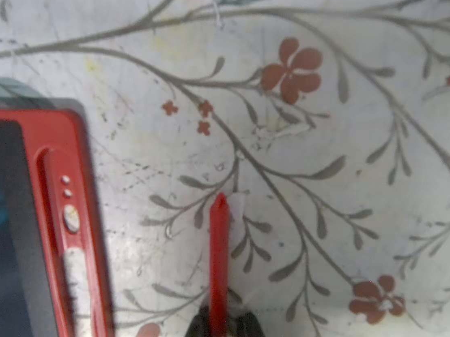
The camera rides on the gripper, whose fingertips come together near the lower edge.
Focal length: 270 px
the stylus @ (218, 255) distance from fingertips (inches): 1.1
